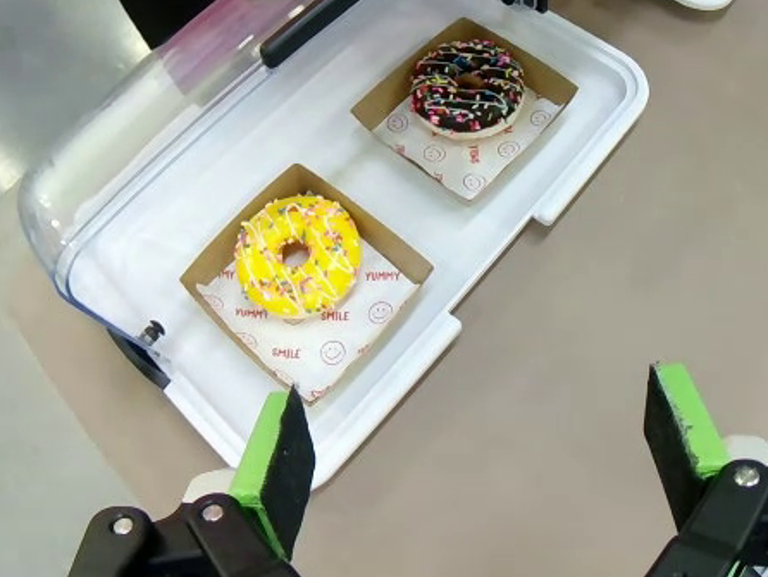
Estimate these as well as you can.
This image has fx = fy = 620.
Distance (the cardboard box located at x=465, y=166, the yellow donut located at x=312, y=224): 13.4 cm.
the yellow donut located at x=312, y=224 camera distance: 44.3 cm.
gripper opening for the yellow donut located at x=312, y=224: 9.3 cm.
